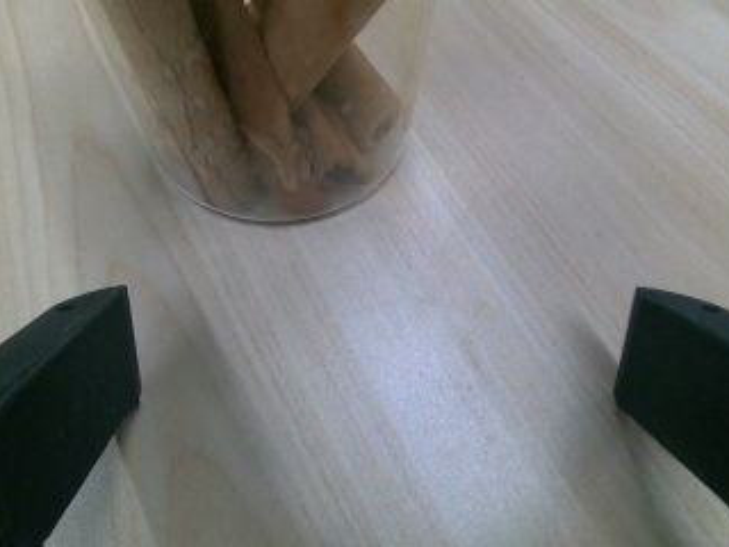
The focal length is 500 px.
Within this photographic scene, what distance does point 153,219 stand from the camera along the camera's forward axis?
0.366ft

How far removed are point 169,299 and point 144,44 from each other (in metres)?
0.050

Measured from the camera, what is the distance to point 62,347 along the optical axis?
0.061 metres

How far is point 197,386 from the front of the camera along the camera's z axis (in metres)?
0.095

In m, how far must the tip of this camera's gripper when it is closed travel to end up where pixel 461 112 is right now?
0.057

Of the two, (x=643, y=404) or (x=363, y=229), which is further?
(x=363, y=229)

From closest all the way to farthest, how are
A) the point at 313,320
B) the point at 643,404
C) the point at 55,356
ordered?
the point at 55,356 < the point at 643,404 < the point at 313,320

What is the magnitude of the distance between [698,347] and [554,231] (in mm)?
49

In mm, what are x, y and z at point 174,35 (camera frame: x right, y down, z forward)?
(-30, -37, 75)

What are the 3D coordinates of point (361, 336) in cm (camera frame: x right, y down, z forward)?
(-0.1, 1.3, 10.2)

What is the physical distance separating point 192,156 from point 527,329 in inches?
3.04

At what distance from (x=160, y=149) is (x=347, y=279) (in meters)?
0.050

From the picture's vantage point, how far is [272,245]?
110 millimetres

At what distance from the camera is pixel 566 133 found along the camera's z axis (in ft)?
0.426

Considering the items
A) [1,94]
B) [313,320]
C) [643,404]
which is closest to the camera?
[643,404]

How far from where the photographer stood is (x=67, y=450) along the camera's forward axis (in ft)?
0.203

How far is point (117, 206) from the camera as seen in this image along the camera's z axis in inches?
4.43

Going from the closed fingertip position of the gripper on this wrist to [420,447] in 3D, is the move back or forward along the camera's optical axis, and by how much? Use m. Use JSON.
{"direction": "back", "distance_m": 0.020}

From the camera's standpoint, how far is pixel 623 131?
13.1 centimetres

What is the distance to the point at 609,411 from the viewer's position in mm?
98

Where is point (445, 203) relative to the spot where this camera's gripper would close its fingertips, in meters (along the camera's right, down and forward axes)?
(0.018, -0.023, 0.005)

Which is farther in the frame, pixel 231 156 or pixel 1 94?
pixel 1 94

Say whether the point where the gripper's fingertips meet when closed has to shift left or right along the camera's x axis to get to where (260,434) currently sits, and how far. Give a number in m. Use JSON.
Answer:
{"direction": "left", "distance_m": 0.021}

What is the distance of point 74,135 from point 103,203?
0.96 inches

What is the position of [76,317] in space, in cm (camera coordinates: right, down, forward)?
(-4.0, 0.6, 6.6)

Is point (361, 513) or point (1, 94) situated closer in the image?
point (361, 513)

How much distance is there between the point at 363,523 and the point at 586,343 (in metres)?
0.057
